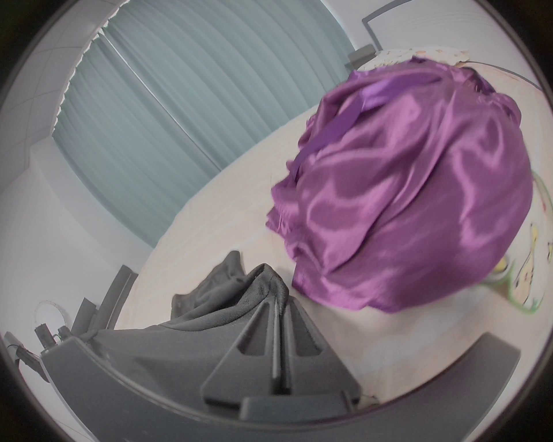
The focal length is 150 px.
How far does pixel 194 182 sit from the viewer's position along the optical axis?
141.3 centimetres

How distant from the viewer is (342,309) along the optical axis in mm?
81

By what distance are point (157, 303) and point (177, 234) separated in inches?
13.74

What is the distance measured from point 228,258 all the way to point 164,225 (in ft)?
6.838

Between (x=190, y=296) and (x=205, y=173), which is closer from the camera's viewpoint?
(x=190, y=296)

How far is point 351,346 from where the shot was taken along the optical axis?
64mm

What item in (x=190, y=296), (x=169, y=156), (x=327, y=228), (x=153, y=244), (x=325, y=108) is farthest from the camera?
(x=153, y=244)

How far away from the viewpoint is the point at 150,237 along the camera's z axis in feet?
5.770

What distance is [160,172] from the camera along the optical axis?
1.293m

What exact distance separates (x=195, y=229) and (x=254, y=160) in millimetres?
339

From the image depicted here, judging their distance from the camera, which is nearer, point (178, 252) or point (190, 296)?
point (190, 296)

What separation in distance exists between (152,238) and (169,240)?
180.6 centimetres

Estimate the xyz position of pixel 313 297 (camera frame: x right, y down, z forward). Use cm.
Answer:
(2.4, 4.9, 8.9)

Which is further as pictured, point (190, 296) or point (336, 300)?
point (190, 296)

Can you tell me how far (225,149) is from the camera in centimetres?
125.1

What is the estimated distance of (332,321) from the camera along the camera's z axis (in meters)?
0.080

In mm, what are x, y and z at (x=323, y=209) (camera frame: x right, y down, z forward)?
(20, -5, 64)

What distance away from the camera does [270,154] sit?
0.458 metres

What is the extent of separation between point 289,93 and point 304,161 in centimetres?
138.7

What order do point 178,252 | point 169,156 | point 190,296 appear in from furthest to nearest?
point 169,156 > point 178,252 > point 190,296

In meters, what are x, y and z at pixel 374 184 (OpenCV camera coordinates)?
(0.039, -0.015, 0.052)

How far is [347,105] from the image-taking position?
7.2cm

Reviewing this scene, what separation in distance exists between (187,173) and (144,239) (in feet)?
4.427
